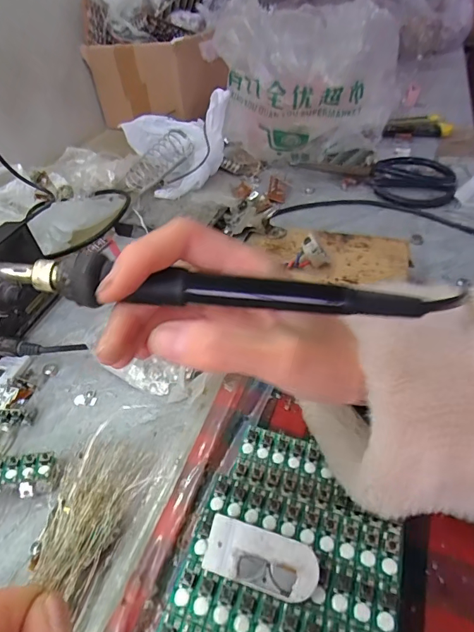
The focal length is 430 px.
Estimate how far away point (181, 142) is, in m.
0.520
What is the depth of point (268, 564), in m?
0.192
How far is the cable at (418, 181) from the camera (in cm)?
52.3
